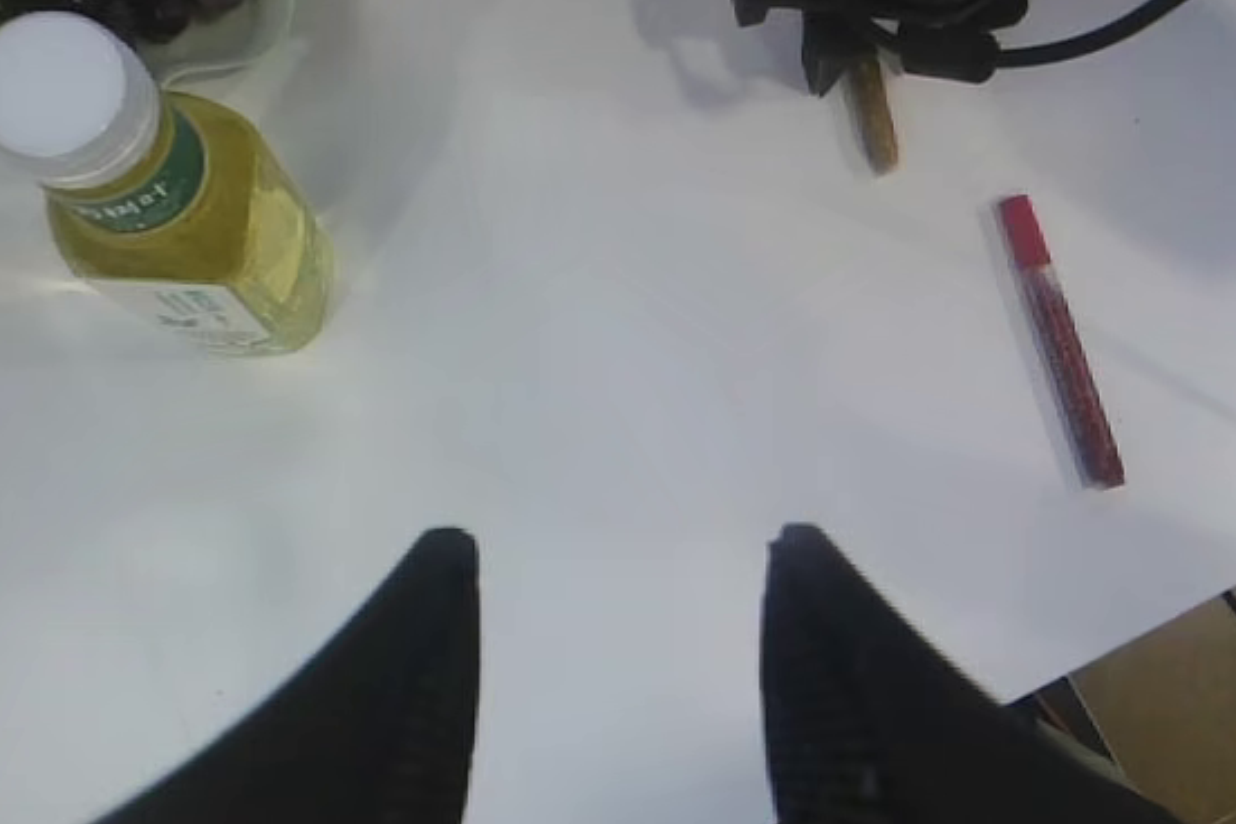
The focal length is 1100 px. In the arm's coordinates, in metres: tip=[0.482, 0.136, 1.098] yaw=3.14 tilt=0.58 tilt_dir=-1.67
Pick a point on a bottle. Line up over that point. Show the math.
Bottle: at (166, 193)
Spot straight below the gripper: (560, 563)
Gap right in the picture ≈ -0.114 m
Gap up in the picture ≈ 0.102 m
Picture right, in the arm's axes = (cos(yaw), sin(yaw)) = (cos(3.14), sin(3.14)) = (-1.000, 0.002)
Picture up, in the arm's axes = (-sin(yaw), cos(yaw)) = (-0.002, -1.000)
Move = gap right * picture right + gap up * picture up = -0.114 * (-1.000, 0.002) + 0.102 * (-0.002, -1.000) = (0.114, -0.102) m
Target = tip + move = (0.482, 0.136) + (0.114, -0.102) = (0.596, 0.034) m
Length of the move = sqrt(0.114^2 + (-0.102)^2) = 0.153 m
Lined up before the move (within 0.02 m)? 0.153 >= 0.02, so no
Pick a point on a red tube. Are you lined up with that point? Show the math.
Red tube: at (1062, 339)
Spot straight below the gripper: (560, 563)
Gap right in the picture ≈ 0.214 m
Gap up in the picture ≈ 0.096 m
Picture right, in the arm's axes = (cos(yaw), sin(yaw)) = (cos(3.14), sin(3.14)) = (-1.000, 0.002)
Picture up, in the arm's axes = (-sin(yaw), cos(yaw)) = (-0.002, -1.000)
Move = gap right * picture right + gap up * picture up = 0.214 * (-1.000, 0.002) + 0.096 * (-0.002, -1.000) = (-0.214, -0.096) m
Target = tip + move = (0.482, 0.136) + (-0.214, -0.096) = (0.268, 0.040) m
Length of the move = sqrt((-0.214)^2 + (-0.096)^2) = 0.235 m
Lined up (within 0.02 m)? 0.235 >= 0.02, so no
